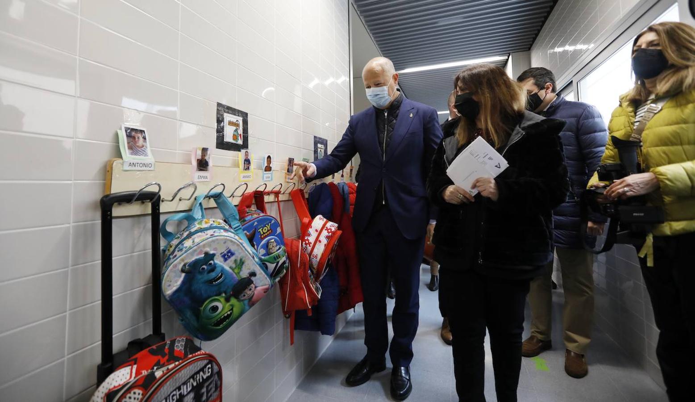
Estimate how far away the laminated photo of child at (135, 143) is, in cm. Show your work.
Edges: (137, 128), (137, 156)
Physical size ≈ 7.6 cm
Apparent size = 156 - 128 = 28 px
Focal length ≈ 280 px
Distance from the camera = focal length × physical size / apparent size = 280 × 7.6 / 28 = 76.0 cm
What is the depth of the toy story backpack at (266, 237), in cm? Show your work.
Edges: (243, 194), (285, 273)
Physical size ≈ 33.1 cm
Apparent size = √((285 - 243)² + (273 - 194)²) = 89 px
Distance from the camera = focal length × physical size / apparent size = 280 × 33.1 / 89 = 104.1 cm
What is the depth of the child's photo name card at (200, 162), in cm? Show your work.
Edges: (200, 147), (202, 181)
Physical size ≈ 11.8 cm
Apparent size = √((202 - 200)² + (181 - 147)²) = 34 px
Distance from the camera = focal length × physical size / apparent size = 280 × 11.8 / 34 = 97.2 cm
